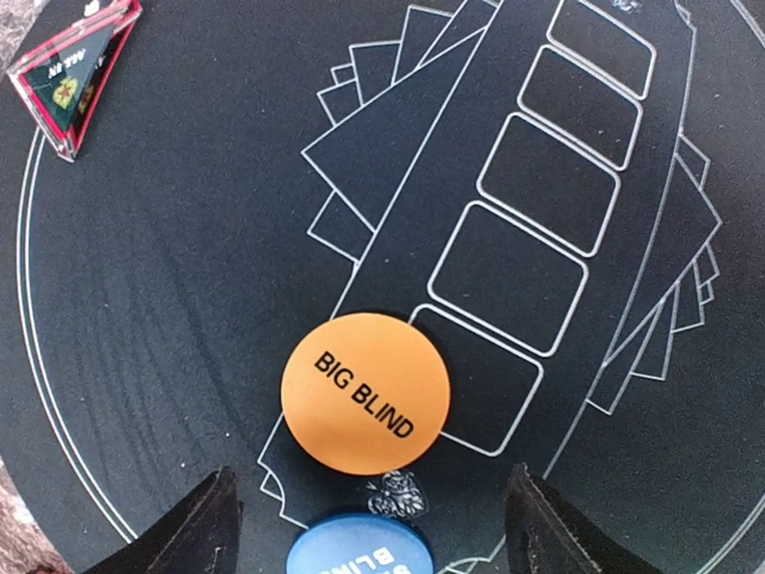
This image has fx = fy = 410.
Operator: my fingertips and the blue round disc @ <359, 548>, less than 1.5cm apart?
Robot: No
